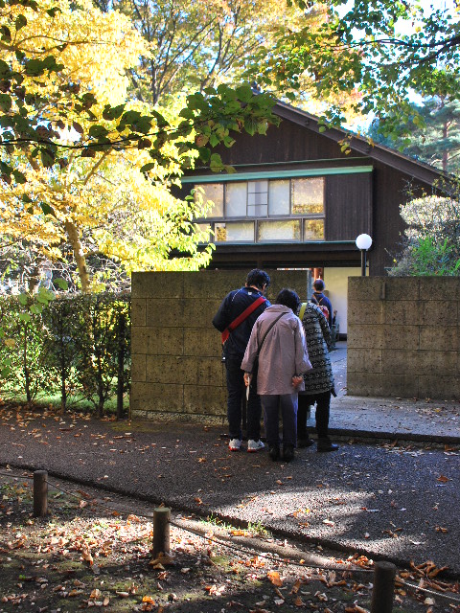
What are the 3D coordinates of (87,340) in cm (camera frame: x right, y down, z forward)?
(-199, 48, 898)

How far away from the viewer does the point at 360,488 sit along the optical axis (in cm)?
555

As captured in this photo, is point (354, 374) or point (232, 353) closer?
point (232, 353)

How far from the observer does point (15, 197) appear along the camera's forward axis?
36.6ft

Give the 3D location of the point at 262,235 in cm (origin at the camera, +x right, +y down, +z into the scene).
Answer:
(122, -271, 2439)

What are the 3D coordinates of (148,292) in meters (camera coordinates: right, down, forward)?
(-1.09, -0.18, 8.51)

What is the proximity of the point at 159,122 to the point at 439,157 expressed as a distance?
3773cm

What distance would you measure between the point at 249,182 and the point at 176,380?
17.1 m

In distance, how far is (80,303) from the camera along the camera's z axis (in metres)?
9.03

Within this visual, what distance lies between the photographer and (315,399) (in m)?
7.00

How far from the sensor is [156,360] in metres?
8.48

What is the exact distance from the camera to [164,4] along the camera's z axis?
23.8m

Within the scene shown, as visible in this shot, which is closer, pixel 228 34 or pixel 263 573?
pixel 263 573

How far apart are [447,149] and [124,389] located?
34469 millimetres

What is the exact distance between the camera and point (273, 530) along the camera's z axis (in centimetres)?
469

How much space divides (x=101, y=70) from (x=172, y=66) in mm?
15921

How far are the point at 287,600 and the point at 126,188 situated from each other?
9.05 meters

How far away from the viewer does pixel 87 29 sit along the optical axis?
410 inches

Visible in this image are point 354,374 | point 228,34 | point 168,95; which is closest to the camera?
point 354,374

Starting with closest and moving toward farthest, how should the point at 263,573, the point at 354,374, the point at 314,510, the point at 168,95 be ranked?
the point at 263,573
the point at 314,510
the point at 354,374
the point at 168,95

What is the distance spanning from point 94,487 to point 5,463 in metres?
1.38

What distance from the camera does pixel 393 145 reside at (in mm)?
37906

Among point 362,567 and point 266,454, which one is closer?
point 362,567
